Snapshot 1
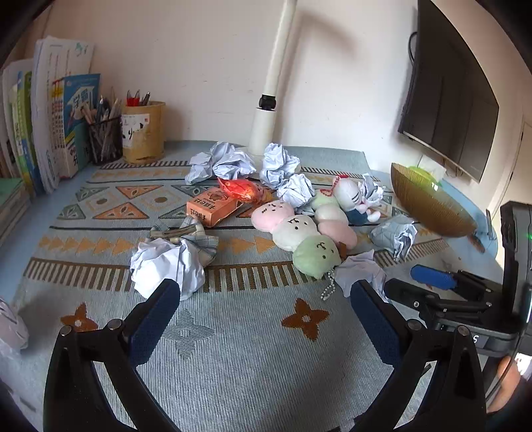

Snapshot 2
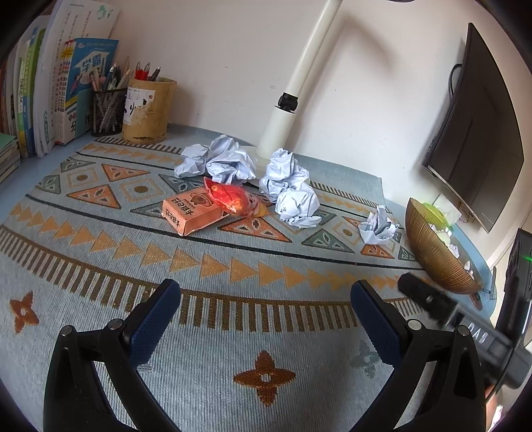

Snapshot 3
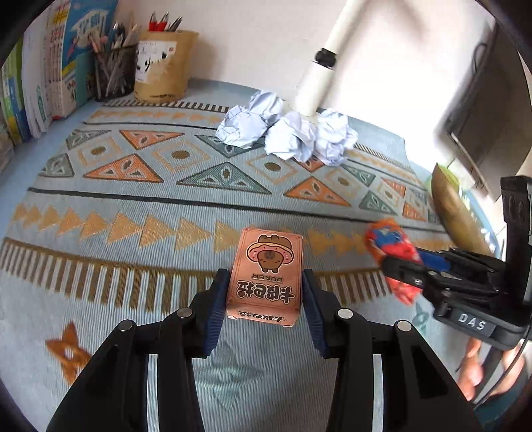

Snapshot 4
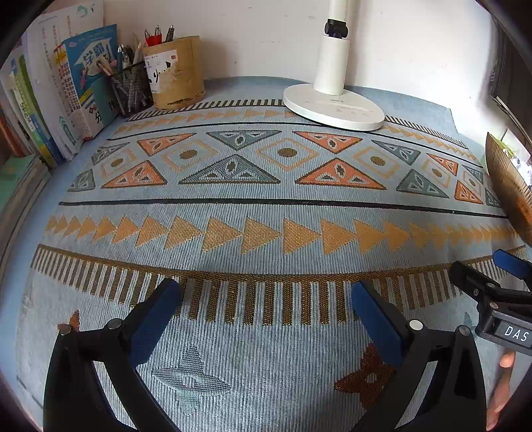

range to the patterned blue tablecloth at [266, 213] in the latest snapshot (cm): 14.4
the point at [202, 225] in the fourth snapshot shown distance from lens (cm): 13.8
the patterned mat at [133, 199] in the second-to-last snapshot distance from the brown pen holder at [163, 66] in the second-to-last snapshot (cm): 21.3
